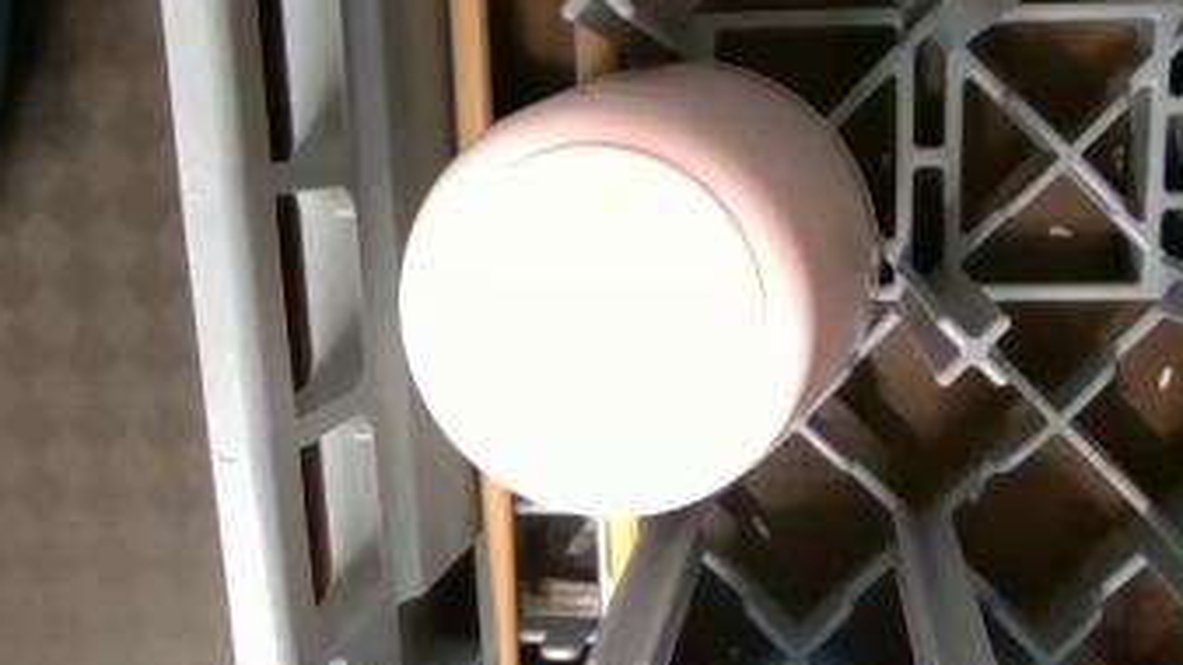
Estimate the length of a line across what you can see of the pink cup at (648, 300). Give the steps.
True size ≈ 5.5 cm
Edge pixels: (547, 98), (737, 476)
Size in pixels = √((737 - 547)² + (476 - 98)²) = 423 px
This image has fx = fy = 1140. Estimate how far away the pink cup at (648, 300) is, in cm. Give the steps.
Depth = focal length × true size / size in pixels = 1140 × 5.5 / 423 = 14.8 cm
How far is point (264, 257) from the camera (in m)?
0.166
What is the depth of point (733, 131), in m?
0.152
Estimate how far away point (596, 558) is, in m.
0.269
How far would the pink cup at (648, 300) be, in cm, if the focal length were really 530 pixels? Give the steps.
Depth = focal length × true size / size in pixels = 530 × 5.5 / 423 = 6.9 cm
